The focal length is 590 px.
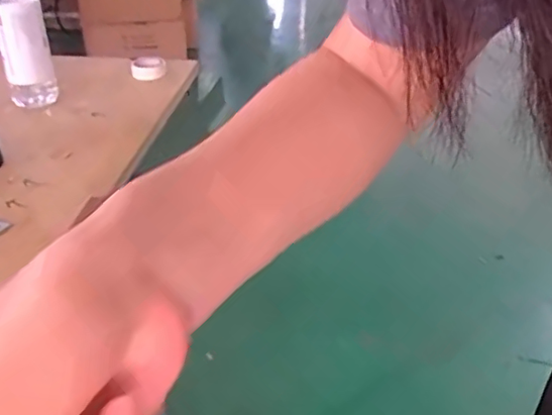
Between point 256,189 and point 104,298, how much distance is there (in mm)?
93

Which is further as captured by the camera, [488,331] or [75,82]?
[488,331]

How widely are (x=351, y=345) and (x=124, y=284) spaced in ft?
4.685

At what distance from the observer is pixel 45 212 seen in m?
0.594

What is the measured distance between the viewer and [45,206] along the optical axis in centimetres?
60.3

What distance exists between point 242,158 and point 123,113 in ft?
2.006

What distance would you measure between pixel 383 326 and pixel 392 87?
134.3cm

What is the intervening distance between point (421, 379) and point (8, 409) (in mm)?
1589

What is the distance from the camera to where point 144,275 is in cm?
19.2

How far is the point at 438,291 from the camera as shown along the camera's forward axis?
1.660 m

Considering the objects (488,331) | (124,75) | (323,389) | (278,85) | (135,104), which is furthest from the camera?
(488,331)

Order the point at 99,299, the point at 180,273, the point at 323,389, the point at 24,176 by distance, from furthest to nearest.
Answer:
the point at 323,389 > the point at 24,176 > the point at 180,273 > the point at 99,299

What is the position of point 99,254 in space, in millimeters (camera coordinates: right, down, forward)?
(-55, 15, 180)

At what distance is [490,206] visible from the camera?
1740mm

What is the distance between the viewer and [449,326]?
1.656 metres

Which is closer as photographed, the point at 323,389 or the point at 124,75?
the point at 124,75

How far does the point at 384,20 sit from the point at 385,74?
2.9 centimetres

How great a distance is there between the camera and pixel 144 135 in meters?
0.752

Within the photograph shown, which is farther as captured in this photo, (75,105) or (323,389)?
(323,389)

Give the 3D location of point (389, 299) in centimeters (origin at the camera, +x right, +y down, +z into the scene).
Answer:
(30.7, 25.0, 160.7)

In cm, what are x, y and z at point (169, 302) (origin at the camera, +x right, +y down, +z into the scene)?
(-3.6, 3.2, 19.9)

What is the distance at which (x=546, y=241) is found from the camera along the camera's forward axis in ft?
5.811

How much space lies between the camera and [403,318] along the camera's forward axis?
1.624 m
